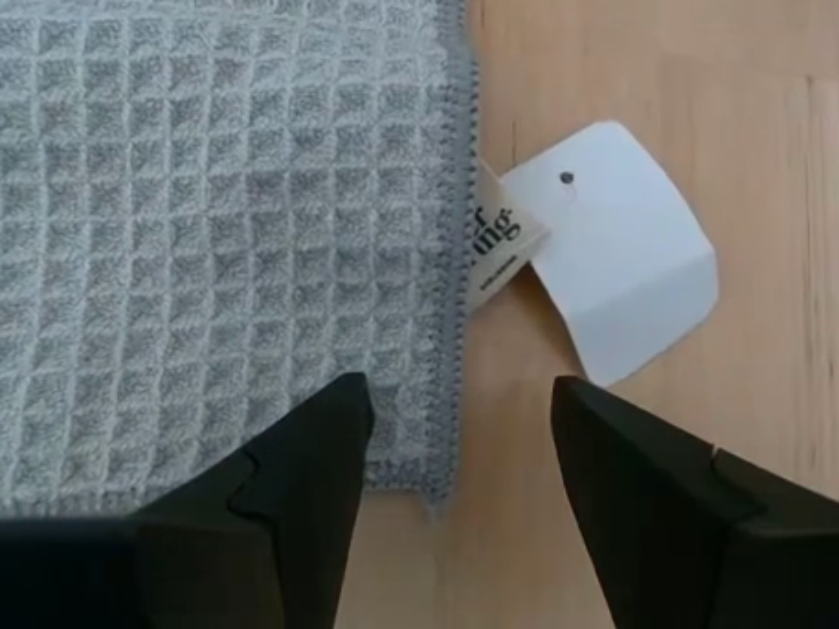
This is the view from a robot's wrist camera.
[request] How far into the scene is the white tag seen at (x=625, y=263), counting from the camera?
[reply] 11.9 cm
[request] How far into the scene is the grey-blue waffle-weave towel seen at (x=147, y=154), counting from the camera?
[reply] 10.5 cm
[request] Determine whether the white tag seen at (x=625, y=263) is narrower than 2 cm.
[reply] No
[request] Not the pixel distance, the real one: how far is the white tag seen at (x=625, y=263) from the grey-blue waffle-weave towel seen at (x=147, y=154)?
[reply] 9.3 cm
